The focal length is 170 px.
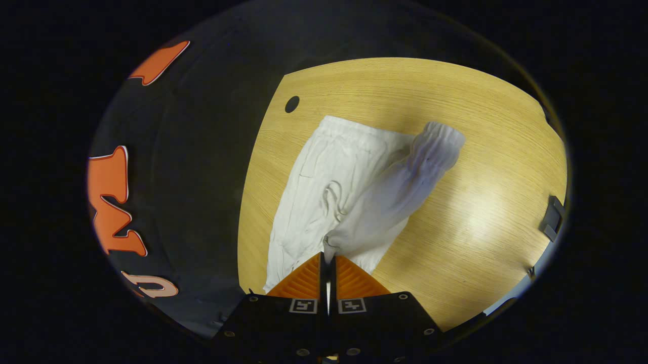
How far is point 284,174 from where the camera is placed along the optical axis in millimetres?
358

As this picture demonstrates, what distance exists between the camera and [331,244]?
0.132m

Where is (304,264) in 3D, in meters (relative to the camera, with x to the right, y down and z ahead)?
(-0.016, 0.071, 0.113)

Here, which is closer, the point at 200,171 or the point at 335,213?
the point at 335,213

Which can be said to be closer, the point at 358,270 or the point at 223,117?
the point at 358,270

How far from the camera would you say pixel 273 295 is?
69mm

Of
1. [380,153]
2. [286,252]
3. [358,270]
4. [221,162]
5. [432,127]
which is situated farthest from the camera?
[221,162]

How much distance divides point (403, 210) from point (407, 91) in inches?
7.96

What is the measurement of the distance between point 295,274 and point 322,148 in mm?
229

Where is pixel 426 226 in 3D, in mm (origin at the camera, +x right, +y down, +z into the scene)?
(124, 57, 166)

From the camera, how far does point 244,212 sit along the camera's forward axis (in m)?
0.500

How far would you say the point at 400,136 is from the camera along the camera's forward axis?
0.633 feet

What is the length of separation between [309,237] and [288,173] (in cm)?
16.3

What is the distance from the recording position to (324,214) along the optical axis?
253 mm

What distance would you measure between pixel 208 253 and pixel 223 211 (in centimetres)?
21.8

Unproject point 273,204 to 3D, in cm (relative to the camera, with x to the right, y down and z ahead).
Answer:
(-12.7, 5.1, 37.9)

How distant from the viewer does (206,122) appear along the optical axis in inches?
12.05

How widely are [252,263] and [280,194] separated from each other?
0.351m

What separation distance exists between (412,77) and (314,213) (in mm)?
316

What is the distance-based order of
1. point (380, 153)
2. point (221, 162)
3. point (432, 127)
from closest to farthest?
point (432, 127), point (380, 153), point (221, 162)

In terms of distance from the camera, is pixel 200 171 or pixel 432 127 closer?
pixel 432 127

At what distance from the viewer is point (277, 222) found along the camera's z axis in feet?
1.125

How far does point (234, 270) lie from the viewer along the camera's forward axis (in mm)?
584
